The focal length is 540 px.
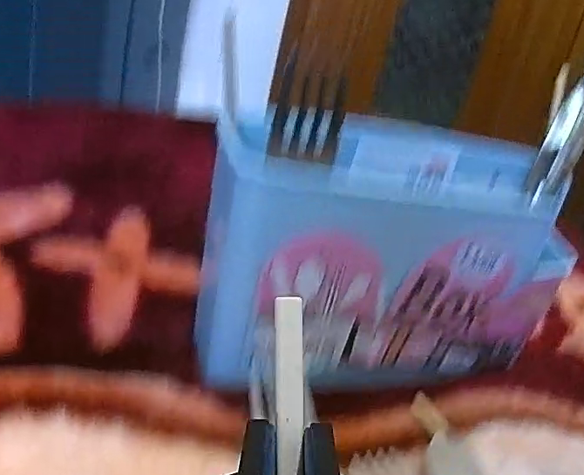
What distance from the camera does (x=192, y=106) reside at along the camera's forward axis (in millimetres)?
1659

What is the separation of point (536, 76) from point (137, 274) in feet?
4.711

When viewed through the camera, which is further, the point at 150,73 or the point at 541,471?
the point at 150,73

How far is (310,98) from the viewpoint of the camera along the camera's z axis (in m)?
0.175

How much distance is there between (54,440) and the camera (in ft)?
0.602

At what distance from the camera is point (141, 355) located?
239 mm

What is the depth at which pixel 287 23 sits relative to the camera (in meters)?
1.451

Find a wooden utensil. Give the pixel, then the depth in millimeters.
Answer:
[446,468], 201 millimeters

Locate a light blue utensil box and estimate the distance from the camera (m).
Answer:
[376,259], 0.214 m

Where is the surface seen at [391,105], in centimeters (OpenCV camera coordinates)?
(28.2, -38.2, 149.4)

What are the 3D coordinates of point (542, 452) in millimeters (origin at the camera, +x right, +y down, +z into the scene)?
(126, 105, 233)

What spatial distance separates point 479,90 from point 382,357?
4.505 ft

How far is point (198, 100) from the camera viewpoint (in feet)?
5.404

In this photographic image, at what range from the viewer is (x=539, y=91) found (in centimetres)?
140.3

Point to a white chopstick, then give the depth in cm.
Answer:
[289,363], 12.3 cm

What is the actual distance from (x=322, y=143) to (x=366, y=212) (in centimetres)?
3.3

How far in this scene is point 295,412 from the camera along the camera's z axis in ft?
0.380

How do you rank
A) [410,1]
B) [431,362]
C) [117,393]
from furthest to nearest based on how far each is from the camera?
[410,1] > [431,362] > [117,393]

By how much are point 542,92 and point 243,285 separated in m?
1.473
